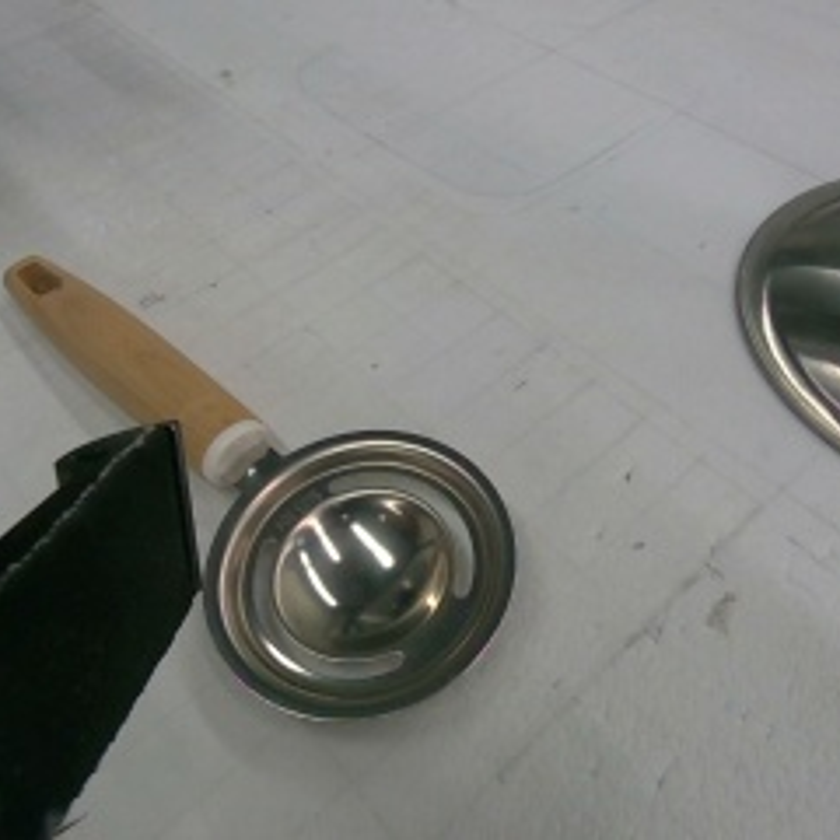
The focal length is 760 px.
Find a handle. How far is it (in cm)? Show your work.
Pixel: (141, 372)
Opposite edges: (110, 393), (157, 337)
Size in the image = √((157 − 110)² + (393 − 337)²) = 73 px
True size ≈ 2.0 cm
Distance = focal length × true size / size in the image = 760 × 2.0 / 73 = 20.8 cm
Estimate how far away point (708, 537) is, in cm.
19.2
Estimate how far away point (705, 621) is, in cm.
17.9
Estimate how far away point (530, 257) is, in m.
0.258
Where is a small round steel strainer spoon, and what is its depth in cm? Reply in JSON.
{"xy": [362, 547], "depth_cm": 18.2}
